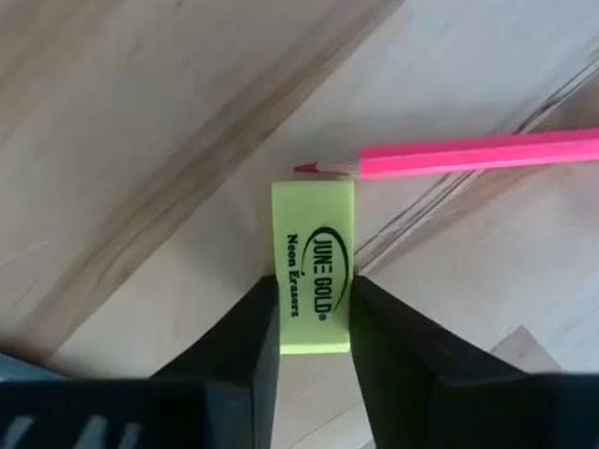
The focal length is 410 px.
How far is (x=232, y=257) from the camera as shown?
99 mm

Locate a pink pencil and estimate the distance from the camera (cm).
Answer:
(497, 152), 9.3 cm

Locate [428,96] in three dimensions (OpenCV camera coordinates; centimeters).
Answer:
(2.8, -2.8, 9.0)

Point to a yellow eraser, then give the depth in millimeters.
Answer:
(312, 265), 96 millimeters

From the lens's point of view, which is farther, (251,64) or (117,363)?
(117,363)

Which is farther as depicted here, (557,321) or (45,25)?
(557,321)

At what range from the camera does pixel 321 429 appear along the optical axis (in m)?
0.118

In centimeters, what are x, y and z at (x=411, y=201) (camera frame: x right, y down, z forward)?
(2.6, -0.6, 9.8)

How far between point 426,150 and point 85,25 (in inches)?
3.03

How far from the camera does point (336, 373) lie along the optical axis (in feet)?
0.367

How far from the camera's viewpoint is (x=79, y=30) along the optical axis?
0.263 ft

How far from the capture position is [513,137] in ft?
0.306

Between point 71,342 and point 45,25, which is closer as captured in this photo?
point 45,25

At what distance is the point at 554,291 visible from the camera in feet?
0.357

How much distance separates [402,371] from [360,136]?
5.0 centimetres

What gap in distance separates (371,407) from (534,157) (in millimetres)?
66

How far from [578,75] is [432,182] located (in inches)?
1.51

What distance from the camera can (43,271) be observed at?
3.77 inches

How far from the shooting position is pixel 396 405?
0.239 feet
